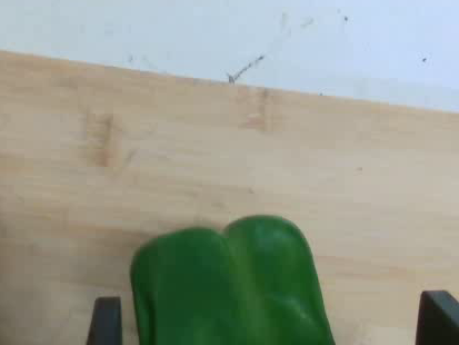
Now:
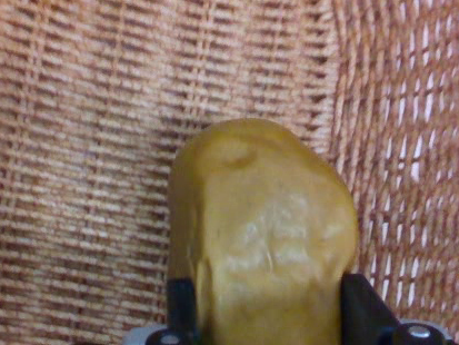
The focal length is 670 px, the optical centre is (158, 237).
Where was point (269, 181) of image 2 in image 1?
out of view
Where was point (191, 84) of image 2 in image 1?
out of view
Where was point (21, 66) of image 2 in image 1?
out of view
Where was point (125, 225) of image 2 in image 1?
out of view
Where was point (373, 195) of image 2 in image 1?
out of view
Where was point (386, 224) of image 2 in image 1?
out of view
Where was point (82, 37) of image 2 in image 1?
out of view
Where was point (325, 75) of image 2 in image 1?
out of view
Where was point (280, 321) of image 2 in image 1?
out of view
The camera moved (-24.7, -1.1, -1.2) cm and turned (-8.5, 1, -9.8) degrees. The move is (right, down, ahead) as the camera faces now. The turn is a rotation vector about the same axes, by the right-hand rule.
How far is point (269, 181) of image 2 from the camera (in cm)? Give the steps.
Match in image 1: out of view, so can't triangulate
Depth by eye ≈ 18.8 cm
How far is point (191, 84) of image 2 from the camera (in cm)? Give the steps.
Match in image 1: out of view, so can't triangulate
Depth by eye ≈ 24.8 cm
